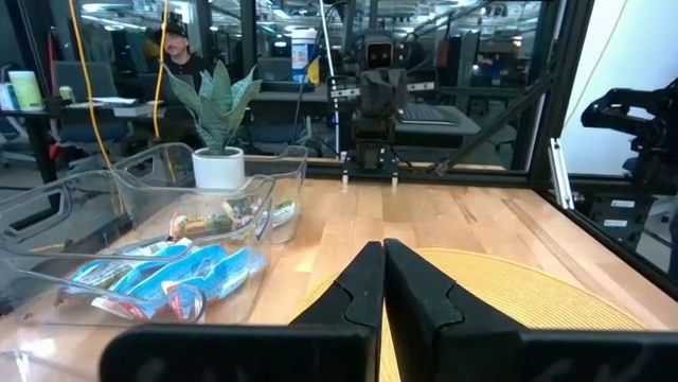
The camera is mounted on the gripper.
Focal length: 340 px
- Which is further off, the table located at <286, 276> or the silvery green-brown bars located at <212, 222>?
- The silvery green-brown bars
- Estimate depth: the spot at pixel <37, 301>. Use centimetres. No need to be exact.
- 35 cm
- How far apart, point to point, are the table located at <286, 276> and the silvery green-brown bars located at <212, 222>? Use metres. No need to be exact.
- 0.15 m
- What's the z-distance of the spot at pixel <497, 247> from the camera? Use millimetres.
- 497 mm
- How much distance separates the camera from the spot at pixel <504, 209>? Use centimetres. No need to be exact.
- 63 cm
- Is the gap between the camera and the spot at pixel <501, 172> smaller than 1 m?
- Yep
